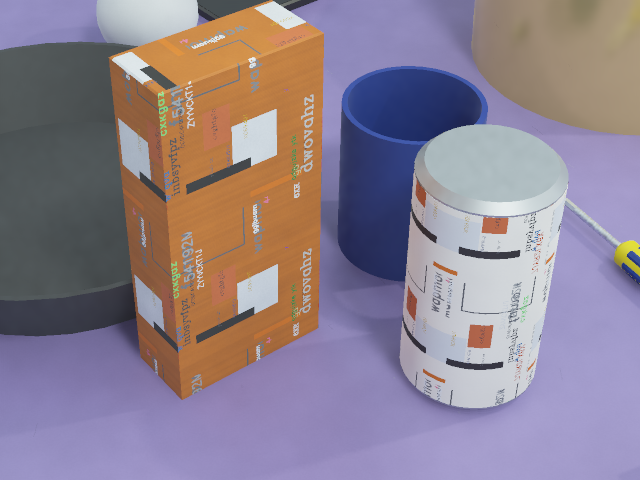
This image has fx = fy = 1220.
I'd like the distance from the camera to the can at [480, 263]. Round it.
51 cm
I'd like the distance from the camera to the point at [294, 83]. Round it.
51 cm
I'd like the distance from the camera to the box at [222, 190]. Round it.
52 cm
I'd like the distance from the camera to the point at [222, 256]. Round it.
54 cm
